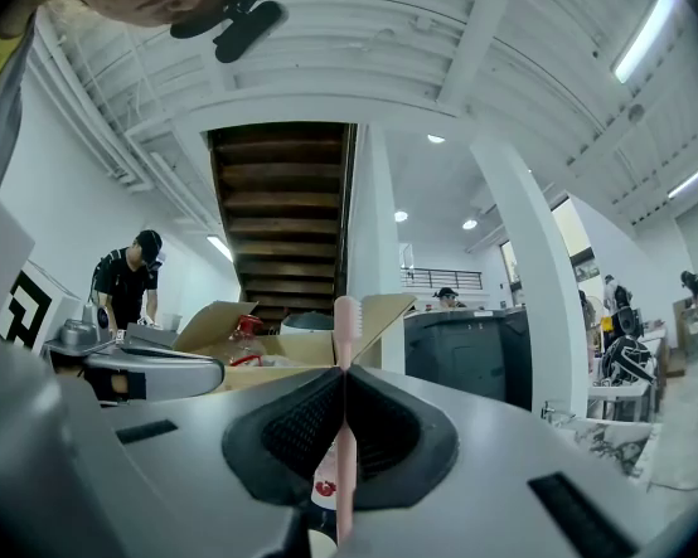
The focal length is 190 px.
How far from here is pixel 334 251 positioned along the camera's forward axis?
202.7cm

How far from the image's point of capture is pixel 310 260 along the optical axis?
2177 millimetres

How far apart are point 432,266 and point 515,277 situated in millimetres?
2777

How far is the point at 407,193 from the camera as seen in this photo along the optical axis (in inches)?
186.31

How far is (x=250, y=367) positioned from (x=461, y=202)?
6.197 metres

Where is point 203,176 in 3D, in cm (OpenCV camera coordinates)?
(-146.5, -102.3, 149.5)

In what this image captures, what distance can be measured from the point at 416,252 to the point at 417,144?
378.7 centimetres

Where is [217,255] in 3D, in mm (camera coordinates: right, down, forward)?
(-2494, -444, 3172)

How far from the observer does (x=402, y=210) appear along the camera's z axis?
540.6 centimetres

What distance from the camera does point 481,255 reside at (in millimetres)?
6318

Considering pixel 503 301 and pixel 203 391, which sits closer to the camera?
pixel 203 391

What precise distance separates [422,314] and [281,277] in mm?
1839

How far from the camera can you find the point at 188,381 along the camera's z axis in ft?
0.339

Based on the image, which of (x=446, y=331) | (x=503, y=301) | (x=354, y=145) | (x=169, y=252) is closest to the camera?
(x=446, y=331)

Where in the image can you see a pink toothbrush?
[347,330]

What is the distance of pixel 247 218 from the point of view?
1.800 metres

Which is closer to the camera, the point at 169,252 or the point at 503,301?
the point at 169,252

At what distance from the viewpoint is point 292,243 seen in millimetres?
1996
